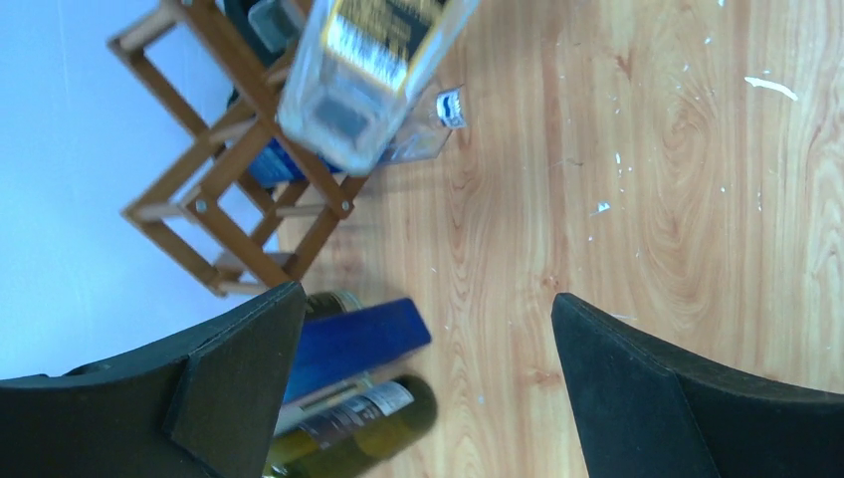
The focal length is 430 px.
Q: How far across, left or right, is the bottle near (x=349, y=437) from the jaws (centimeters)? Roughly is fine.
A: left by 7
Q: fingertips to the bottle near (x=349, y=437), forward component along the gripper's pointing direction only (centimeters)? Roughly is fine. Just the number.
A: 3
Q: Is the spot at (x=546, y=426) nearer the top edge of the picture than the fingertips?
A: no
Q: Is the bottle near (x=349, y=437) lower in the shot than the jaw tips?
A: yes
